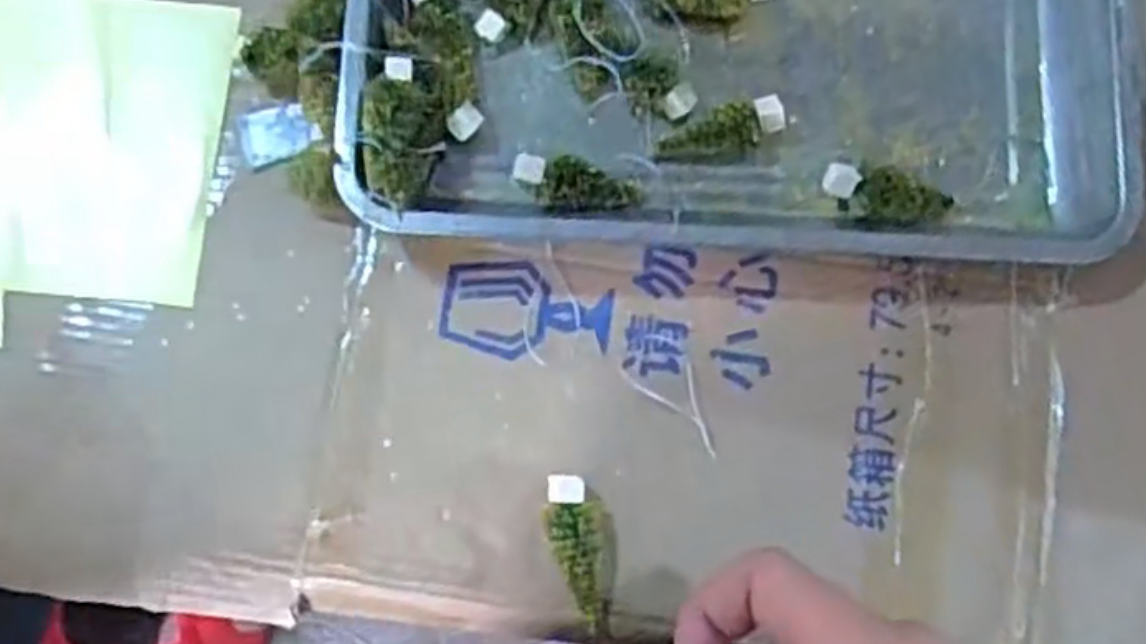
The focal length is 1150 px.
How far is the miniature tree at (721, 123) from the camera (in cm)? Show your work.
Edge pixels: (656, 144), (788, 119)
True size ≈ 7.8 cm
Apparent size = √((788 - 656)² + (144 - 119)²) = 134 px
Depth = focal length × true size / apparent size = 1150 × 7.8 / 134 = 66.9 cm
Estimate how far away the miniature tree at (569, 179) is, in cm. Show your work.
Edge pixels: (519, 183), (635, 184)
True size ≈ 6.7 cm
Apparent size = √((635 - 519)² + (184 - 183)²) = 116 px
Depth = focal length × true size / apparent size = 1150 × 6.7 / 116 = 66.4 cm
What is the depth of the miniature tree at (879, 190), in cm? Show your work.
Edge pixels: (822, 190), (955, 200)
True size ≈ 7.6 cm
Apparent size = √((955 - 822)² + (200 - 190)²) = 133 px
Depth = focal length × true size / apparent size = 1150 × 7.6 / 133 = 65.7 cm
